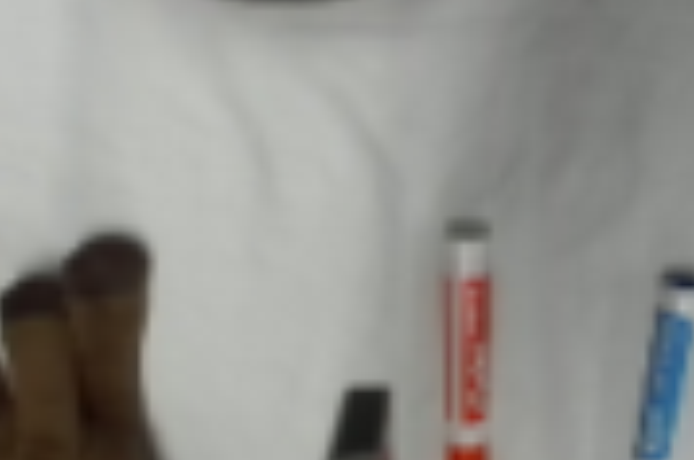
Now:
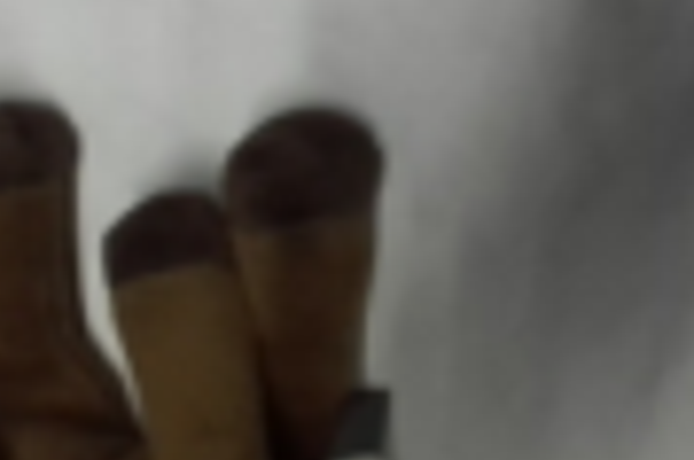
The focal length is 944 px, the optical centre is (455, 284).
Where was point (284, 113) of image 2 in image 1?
[100, 235]
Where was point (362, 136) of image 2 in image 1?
[141, 250]
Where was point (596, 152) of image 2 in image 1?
[260, 265]
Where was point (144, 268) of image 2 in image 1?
[18, 316]
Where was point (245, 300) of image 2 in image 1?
[72, 333]
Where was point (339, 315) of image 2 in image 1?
[122, 343]
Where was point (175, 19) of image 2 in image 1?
[41, 184]
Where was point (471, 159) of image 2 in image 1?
[197, 265]
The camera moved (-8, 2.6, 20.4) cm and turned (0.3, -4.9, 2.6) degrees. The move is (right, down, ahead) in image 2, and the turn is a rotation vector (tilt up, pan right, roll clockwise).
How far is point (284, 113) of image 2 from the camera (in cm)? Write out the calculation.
In image 1: (100, 235)
Lens distortion: small
Without the rotation = (100, 235) rotated by (-0.3, 4.9, -2.6) degrees = (188, 255)
Disparity in y = 255 - 113 = 142 px
Pixels from centre = 255 - 284 = -29 px
Depth = (focal length * move down - pixels from centre * move ahead) / disparity = (944 * 2.6 - (-29) * 20.4) / 142 = (2454.4 - (-591.6)) / 142 = 3046 / 142 = 21.5 cm
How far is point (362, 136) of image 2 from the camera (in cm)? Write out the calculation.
In image 1: (141, 250)
Lens distortion: small
Without the rotation = (141, 250) rotated by (-0.3, 4.9, -2.6) degrees = (227, 268)
Disparity in x = 227 - 362 = -135 px
Pixels from centre = 227 - 455 = -228 px
Depth = (focal length * move right - pixels from centre * move ahead) / disparity = (944 * (-8) - (-228) * 20.4) / (-135) = (-7552 - (-4651.2)) / (-135) = -2900.8 / (-135) = 21.5 cm
